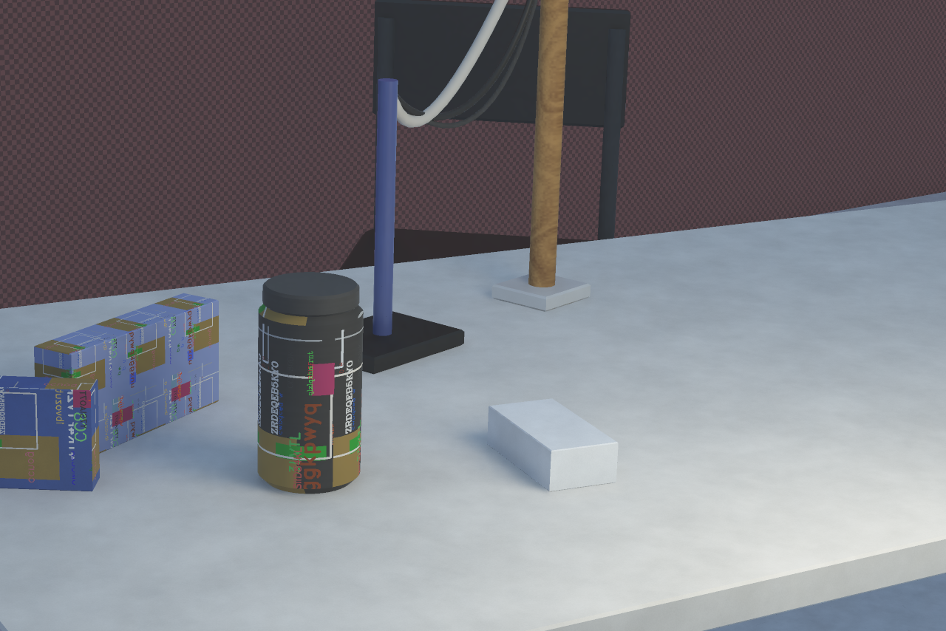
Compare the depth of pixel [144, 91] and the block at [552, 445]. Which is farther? Pixel [144, 91].
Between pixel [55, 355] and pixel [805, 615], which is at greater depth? Pixel [805, 615].
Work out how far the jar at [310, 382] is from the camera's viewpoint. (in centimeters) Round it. About 140 cm.
